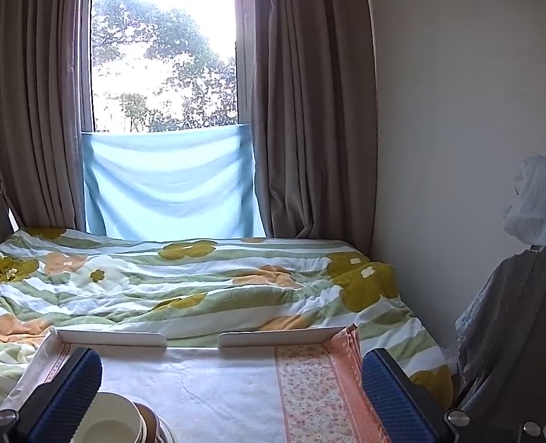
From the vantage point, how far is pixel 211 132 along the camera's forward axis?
1.640 metres

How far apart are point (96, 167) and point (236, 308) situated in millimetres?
1245

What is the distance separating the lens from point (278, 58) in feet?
4.501

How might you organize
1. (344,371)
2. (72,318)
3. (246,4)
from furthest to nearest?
(246,4) > (72,318) > (344,371)

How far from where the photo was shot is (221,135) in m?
1.650

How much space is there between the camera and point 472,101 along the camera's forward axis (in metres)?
0.799

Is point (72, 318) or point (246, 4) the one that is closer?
point (72, 318)

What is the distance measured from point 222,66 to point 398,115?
96.3 cm

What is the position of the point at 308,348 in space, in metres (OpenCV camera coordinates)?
(0.076, 0.254, 0.589)

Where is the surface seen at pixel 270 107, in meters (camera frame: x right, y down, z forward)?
(0.002, -0.567, 1.469)

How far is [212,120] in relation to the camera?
1.655 meters

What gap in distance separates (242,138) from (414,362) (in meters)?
1.375

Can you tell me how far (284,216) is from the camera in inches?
65.92

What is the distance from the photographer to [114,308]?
3.112ft

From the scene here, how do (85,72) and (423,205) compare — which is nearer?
(423,205)

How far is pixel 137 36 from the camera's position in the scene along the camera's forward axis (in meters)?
1.424

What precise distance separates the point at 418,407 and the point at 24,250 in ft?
5.589

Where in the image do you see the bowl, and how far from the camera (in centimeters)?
(107, 439), 28.6 centimeters
